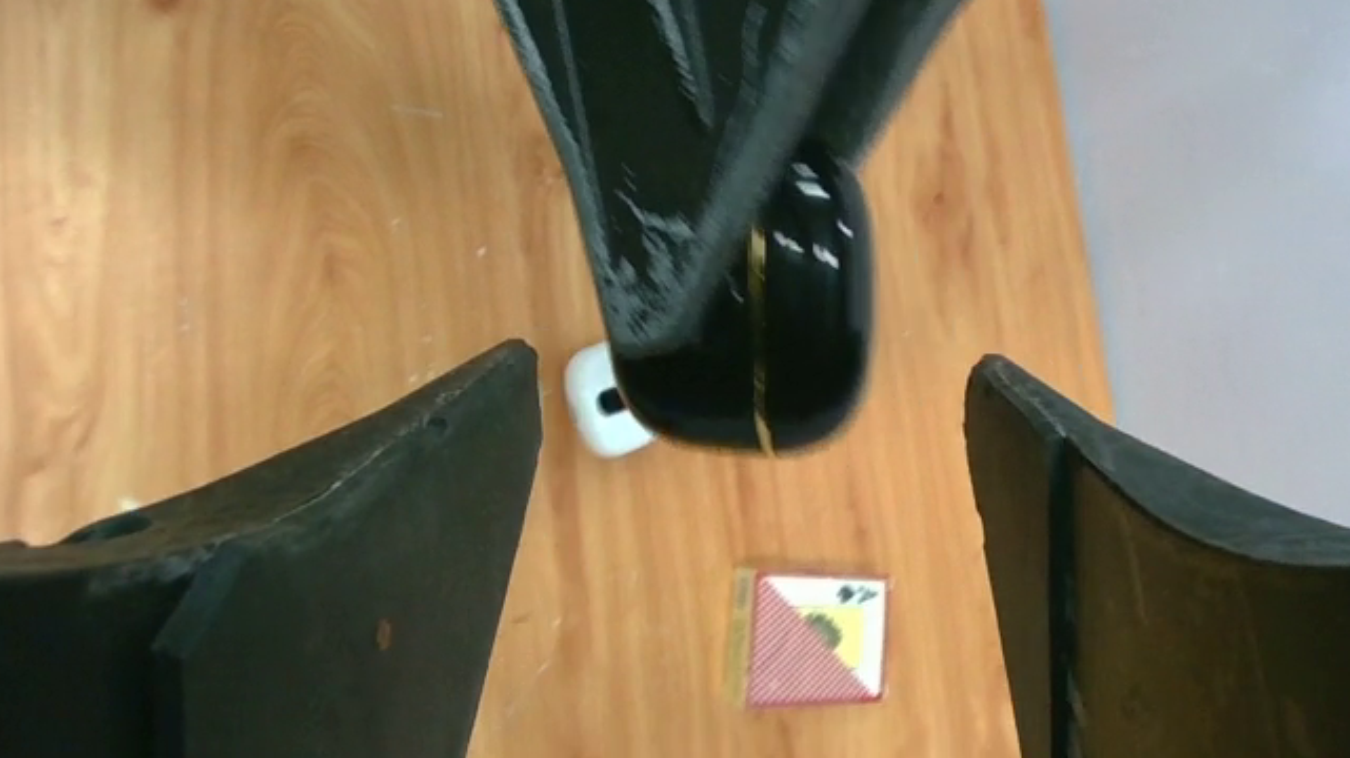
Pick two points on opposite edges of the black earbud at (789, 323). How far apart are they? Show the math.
Physical size ~ 4.4 cm
Edge pixels: (685, 439), (868, 235)
Size in the image = sqrt((868 - 685)**2 + (439 - 235)**2) = 274 px
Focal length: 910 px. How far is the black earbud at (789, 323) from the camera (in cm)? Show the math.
Distance from the camera = focal length * physical size / size in the image = 910 * 4.4 / 274 = 14.6 cm
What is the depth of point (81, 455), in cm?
32.3
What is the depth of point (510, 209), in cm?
43.5
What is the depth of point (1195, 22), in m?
0.634
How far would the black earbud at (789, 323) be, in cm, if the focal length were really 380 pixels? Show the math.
Distance from the camera = focal length * physical size / size in the image = 380 * 4.4 / 274 = 6.1 cm
